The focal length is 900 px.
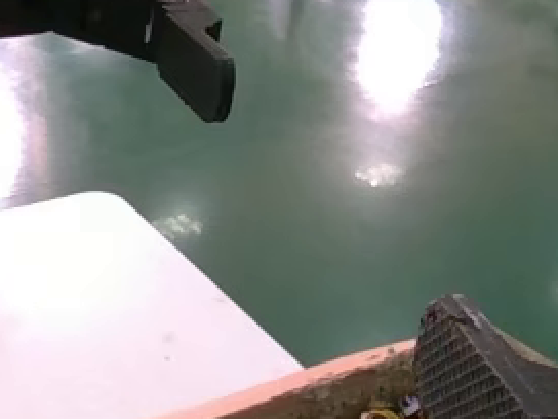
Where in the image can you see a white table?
(15, 315)

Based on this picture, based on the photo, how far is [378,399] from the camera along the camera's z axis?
1.881ft

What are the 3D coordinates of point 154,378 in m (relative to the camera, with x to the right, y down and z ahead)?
(-0.135, 0.186, 0.969)

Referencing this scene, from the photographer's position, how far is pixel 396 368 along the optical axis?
58.2 centimetres

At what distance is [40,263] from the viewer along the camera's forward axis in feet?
3.76

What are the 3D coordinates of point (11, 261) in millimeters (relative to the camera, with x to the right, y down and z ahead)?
(-353, 68, 1147)

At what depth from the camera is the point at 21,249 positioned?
117.6cm

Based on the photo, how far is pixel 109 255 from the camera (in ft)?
3.88

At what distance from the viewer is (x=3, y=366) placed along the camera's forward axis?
0.96 metres

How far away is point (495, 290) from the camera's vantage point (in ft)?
8.82

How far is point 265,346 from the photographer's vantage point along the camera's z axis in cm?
104.4
